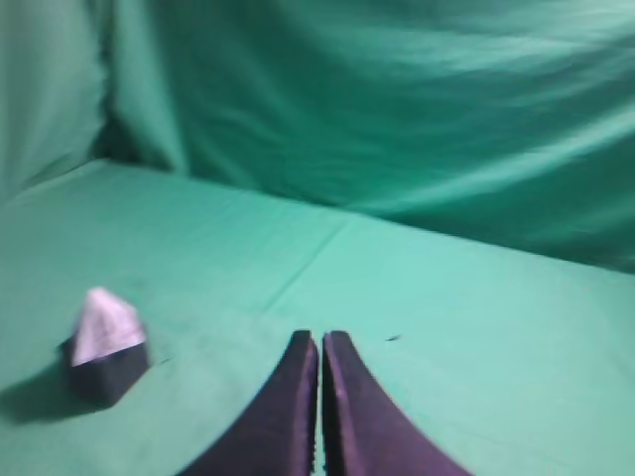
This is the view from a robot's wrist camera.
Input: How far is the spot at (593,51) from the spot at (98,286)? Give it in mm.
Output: roughly 690 mm
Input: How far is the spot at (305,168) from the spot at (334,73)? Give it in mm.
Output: roughly 172 mm
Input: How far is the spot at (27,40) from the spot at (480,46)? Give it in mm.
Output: roughly 714 mm
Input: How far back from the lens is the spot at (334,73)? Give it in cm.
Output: roughly 76 cm
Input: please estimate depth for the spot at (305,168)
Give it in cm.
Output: roughly 85 cm
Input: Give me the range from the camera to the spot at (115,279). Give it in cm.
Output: roughly 67 cm
